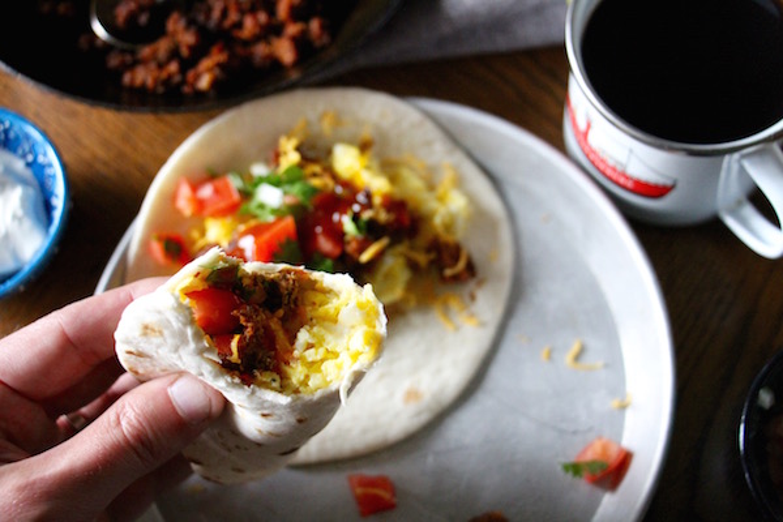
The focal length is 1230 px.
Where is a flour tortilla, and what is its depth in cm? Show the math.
Position in the image: (411, 333)
Endpoints: (249, 103), (463, 390)
Apparent size = sqrt((463 - 249)**2 + (390 - 103)**2) = 358 px
Physical size ~ 16.3 cm
Distance from the camera = focal length * physical size / apparent size = 1230 * 16.3 / 358 = 56.0 cm
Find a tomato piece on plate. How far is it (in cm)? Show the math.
Position in the image: (603, 462)
Endpoints: (574, 458), (628, 465)
Apparent size = sqrt((628 - 574)**2 + (465 - 458)**2) = 54 px
Physical size ~ 2.3 cm
Distance from the camera = focal length * physical size / apparent size = 1230 * 2.3 / 54 = 52.4 cm
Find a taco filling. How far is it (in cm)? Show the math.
Position in the image: (328, 215)
Endpoints: (174, 205), (463, 226)
Apparent size = sqrt((463 - 174)**2 + (226 - 205)**2) = 290 px
Physical size ~ 13.2 cm
Distance from the camera = focal length * physical size / apparent size = 1230 * 13.2 / 290 = 56.0 cm
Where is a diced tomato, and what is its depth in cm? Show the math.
Position in the image: (265, 239)
Endpoints: (232, 255), (295, 223)
Apparent size = sqrt((295 - 232)**2 + (255 - 223)**2) = 71 px
Physical size ~ 3.0 cm
Distance from the camera = focal length * physical size / apparent size = 1230 * 3.0 / 71 = 52.0 cm
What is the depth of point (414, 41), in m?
0.58
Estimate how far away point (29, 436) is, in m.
0.51
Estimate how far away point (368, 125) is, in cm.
57.6
